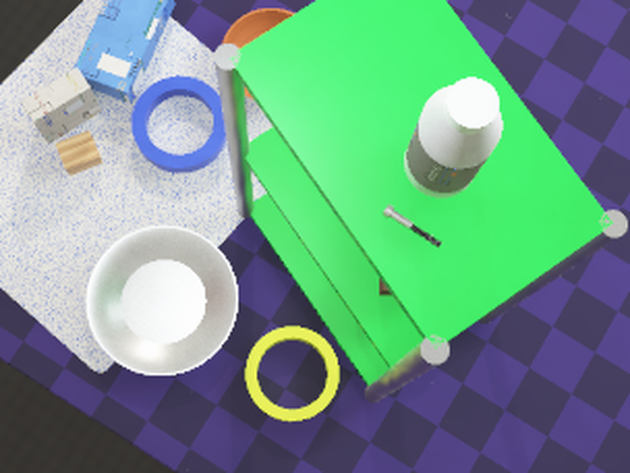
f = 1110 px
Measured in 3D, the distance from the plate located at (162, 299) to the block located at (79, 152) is 0.19 m.
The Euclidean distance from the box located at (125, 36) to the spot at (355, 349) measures 0.43 m.
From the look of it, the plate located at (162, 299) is 1.21 m from the camera.
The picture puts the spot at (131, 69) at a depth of 1.22 m.
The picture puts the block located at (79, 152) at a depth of 1.21 m.
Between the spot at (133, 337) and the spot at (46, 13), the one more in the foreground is the spot at (133, 337).
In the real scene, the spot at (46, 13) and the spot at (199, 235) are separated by 1.24 m, point to point.
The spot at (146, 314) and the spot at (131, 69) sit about 0.27 m from each other.
